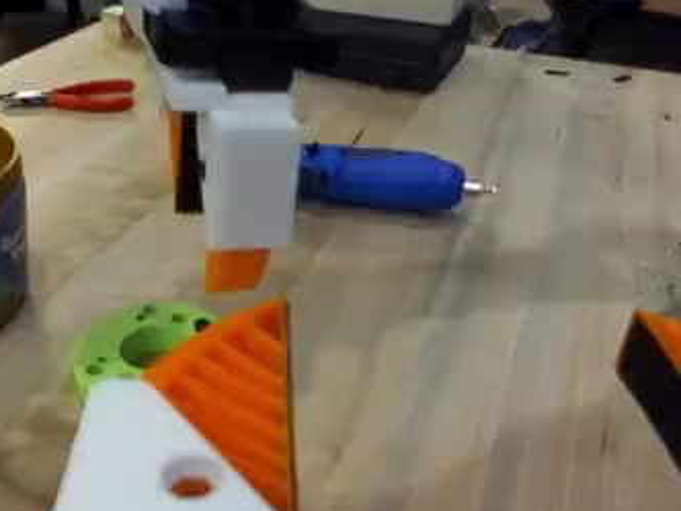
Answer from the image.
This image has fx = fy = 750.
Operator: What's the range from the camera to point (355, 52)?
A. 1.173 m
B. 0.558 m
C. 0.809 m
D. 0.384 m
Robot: C.
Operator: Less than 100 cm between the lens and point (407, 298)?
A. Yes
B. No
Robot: A.
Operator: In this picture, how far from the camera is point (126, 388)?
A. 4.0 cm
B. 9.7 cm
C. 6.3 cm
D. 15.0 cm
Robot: D.
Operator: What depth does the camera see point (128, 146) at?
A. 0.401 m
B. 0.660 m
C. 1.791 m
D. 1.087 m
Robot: B.
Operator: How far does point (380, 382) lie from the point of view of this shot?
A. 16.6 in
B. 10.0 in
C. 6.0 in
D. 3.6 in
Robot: A.
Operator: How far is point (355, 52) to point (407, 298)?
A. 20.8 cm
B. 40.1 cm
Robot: B.
